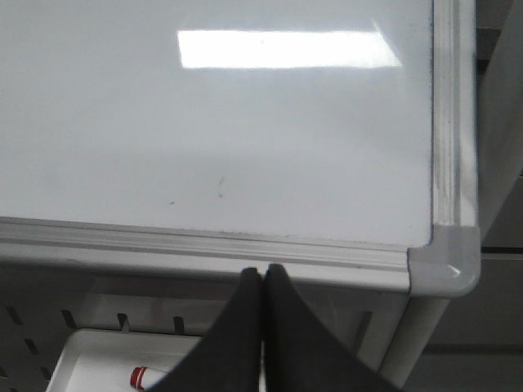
What's the end-effector-frame vertical offset between the gripper's line and the white tray at (99, 368)? Roughly is fine.
down 156 millimeters
Operator check: the white tray at (99, 368) left or right of TCP?
left
how much further does the gripper need to advance to be level with the white tray at (99, 368)
Roughly is fine.
132 millimeters
